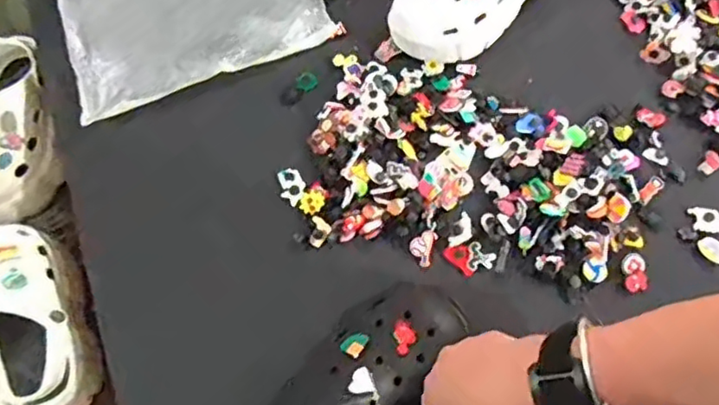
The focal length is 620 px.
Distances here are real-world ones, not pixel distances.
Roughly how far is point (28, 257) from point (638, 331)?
26.23 inches

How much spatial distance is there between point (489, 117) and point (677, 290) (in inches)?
10.71

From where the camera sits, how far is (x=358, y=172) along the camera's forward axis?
0.695 metres

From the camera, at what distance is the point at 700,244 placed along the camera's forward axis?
1.991ft

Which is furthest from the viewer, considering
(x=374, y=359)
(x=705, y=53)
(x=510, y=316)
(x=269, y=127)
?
(x=269, y=127)

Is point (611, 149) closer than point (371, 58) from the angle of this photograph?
Yes

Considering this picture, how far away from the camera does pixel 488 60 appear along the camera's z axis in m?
0.744

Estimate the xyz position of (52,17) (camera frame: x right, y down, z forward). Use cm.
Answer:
(-40.4, -24.8, 85.7)

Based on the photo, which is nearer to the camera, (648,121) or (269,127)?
(648,121)

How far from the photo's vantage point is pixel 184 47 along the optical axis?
2.569 ft

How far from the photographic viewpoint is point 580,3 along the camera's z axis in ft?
2.472

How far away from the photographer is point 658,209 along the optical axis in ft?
2.056

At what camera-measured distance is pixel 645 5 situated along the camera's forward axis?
0.724 metres

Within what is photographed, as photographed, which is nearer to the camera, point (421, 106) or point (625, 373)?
point (625, 373)

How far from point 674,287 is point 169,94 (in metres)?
0.610

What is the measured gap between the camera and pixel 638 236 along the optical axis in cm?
61.9

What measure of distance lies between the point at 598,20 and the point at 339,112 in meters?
0.352

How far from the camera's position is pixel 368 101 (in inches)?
27.81

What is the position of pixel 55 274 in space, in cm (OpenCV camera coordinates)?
(-34.1, 7.9, 75.8)

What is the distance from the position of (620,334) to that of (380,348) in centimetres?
22.2

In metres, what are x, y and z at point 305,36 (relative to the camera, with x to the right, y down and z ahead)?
(-0.067, -0.211, 0.780)

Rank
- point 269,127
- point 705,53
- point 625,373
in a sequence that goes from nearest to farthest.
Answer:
1. point 625,373
2. point 705,53
3. point 269,127

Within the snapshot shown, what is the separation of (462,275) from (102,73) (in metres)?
0.496
